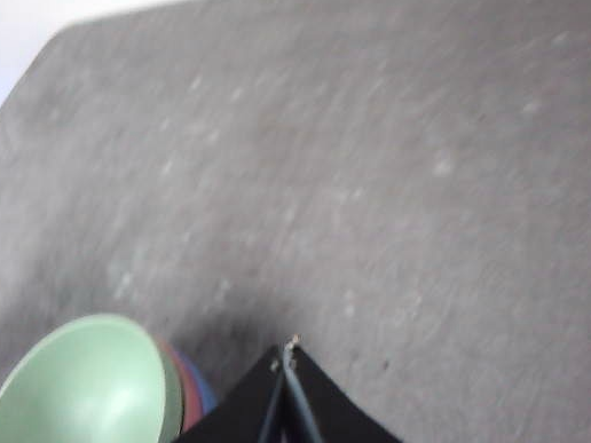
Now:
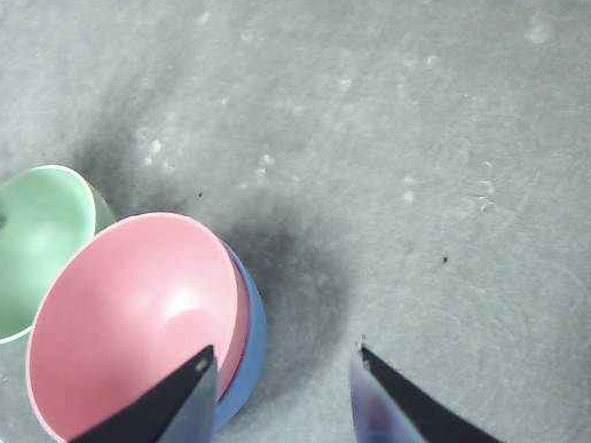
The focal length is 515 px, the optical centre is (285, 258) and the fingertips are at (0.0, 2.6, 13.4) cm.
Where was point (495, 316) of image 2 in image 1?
[434, 415]
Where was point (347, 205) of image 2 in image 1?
[298, 321]
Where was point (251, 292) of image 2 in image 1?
[205, 398]
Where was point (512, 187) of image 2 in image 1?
[436, 296]
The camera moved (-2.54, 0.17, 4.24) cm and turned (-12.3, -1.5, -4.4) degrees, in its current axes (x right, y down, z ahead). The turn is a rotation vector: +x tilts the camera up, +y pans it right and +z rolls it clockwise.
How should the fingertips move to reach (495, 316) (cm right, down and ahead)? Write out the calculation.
Same point in image 1: (434, 415)
Lens distortion: small
With the camera's turn undone = (434, 415) rotated by (12.3, 1.5, 4.4) degrees = (434, 312)
Shift in x = 434 − 495 = -61 px
Pixels from centre = 434 − 285 = 149 px
Depth = (focal length × move right − pixels from centre × move ahead) / shift = (515 × (-2.54) − 149 × 4.24) / (-61) = (-1308.1 − 631.76) / (-61) = -1939.86 / (-61) = 31.8 cm
Right of the camera = (x − centre x) × depth / focal length = (495 − 285) × 31.8 / 515 = 13.0 cm
Down from the camera = (y − centre y) × depth / focal length = (316 − 258) × 31.8 / 515 = 3.6 cm
Offset = (right, down, depth) − fingertips = (13.0, 3.6, 31.8) − (0.0, 2.6, 13.4) = (13.0, 1.0, 18.4) cm
If I closed now, would that point be between the fingertips? no
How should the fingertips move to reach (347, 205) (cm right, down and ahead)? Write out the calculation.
Same point in image 1: (298, 321)
Lens distortion: small
With the camera's turn undone = (298, 321) rotated by (12.3, 1.5, 4.4) degrees = (311, 211)
Shift in x = 311 − 347 = -36 px
Pixels from centre = 311 − 285 = 26 px
Depth = (focal length × move right − pixels from centre × move ahead) / shift = (515 × (-2.54) − 26 × 4.24) / (-36) = (-1308.1 − 110.24) / (-36) = -1418.34 / (-36) = 39.4 cm
Right of the camera = (x − centre x) × depth / focal length = (347 − 285) × 39.4 / 515 = 4.7 cm
Down from the camera = (y − centre y) × depth / focal length = (205 − 258) × 39.4 / 515 = -4.1 cm
Offset = (right, down, depth) − fingertips = (4.7, -4.1, 39.4) − (0.0, 2.6, 13.4) = (4.7, -6.7, 26.0) cm
If I closed now, would that point be between the fingertips? no
